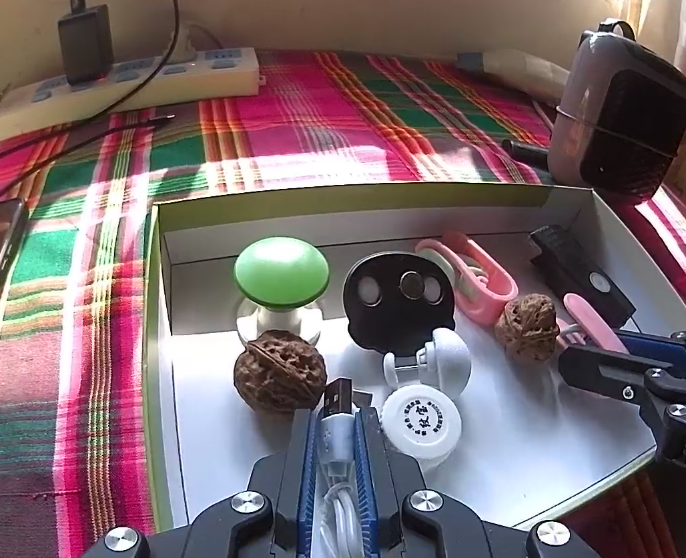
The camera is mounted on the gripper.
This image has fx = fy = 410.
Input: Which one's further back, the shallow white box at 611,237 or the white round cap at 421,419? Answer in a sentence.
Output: The shallow white box is the farther one.
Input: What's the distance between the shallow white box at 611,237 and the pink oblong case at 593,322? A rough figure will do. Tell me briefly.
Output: Around 85 millimetres.
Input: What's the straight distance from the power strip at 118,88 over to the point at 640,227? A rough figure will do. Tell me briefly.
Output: Around 443 millimetres, point to point.
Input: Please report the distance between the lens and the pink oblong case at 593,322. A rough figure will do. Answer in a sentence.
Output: That's 153 millimetres.
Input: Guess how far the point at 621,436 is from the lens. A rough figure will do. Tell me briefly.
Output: About 143 millimetres.
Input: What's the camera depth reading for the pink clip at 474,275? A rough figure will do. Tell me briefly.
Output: About 170 millimetres from the camera.
